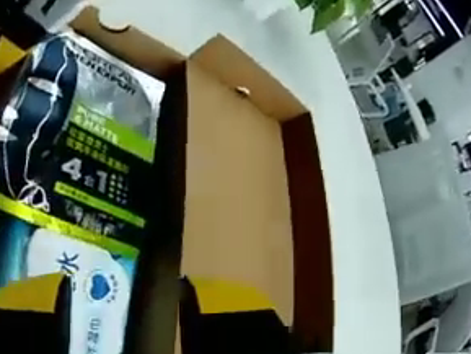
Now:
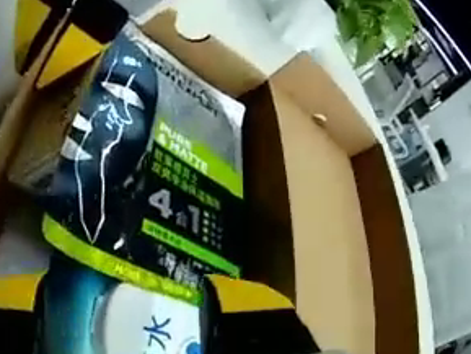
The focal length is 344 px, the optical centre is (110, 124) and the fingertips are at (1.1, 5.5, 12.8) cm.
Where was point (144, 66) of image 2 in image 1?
[66, 59]
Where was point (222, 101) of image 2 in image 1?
[142, 81]
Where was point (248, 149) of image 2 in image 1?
[165, 120]
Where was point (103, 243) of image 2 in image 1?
[25, 200]
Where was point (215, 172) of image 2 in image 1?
[126, 142]
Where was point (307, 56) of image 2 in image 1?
[226, 36]
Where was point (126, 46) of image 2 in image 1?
[52, 43]
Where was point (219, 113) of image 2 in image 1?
[137, 92]
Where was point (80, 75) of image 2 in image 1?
[16, 71]
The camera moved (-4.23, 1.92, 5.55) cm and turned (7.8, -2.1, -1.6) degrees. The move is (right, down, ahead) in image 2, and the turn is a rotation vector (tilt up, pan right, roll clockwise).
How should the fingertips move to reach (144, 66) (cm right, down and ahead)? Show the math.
Same point in image 1: (66, 59)
Lens distortion: small
With the camera's turn undone = (66, 59) rotated by (-7.8, 2.1, 1.6) degrees = (81, 106)
Disparity in x = 81 - 144 = -63 px
Pixels from centre = 81 - 110 = -29 px
Depth = (focal length · move right - pixels from centre · move ahead) / disparity = (344 · (-4.23) - (-29) · 5.55) / (-63) = (-1455.12 - (-160.95)) / (-63) = -1294.17 / (-63) = 20.5 cm
Right of the camera = (x - centre x) · depth / focal length = (144 - 110) · 20.5 / 344 = 2.0 cm
Down from the camera = (y - centre y) · depth / focal length = (66 - 124) · 20.5 / 344 = -3.5 cm
From the fingertips = (right, down, depth) - fingertips = (2.0, -3.5, 20.5) - (1.1, 5.5, 12.8) = (0.9, -9.0, 7.7) cm
If I closed now, would that point be between the fingertips? no
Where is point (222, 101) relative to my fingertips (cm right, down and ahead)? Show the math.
Same point in image 1: (142, 81)
Lens distortion: small
With the camera's turn undone = (142, 81) rotated by (-7.8, 2.1, 1.6) degrees = (155, 129)
Disparity in x = 155 - 222 = -67 px
Pixels from centre = 155 - 110 = 45 px
Depth = (focal length · move right - pixels from centre · move ahead) / disparity = (344 · (-4.23) - 45 · 5.55) / (-67) = (-1455.12 - 249.75) / (-67) = -1704.87 / (-67) = 25.4 cm
Right of the camera ≈ 8.6 cm
Down from the camera ≈ -1.7 cm
From the fingertips = (right, down, depth) - fingertips = (8.6, -1.7, 25.4) - (1.1, 5.5, 12.8) = (7.5, -7.2, 12.6) cm
If I closed now, would that point be between the fingertips? no
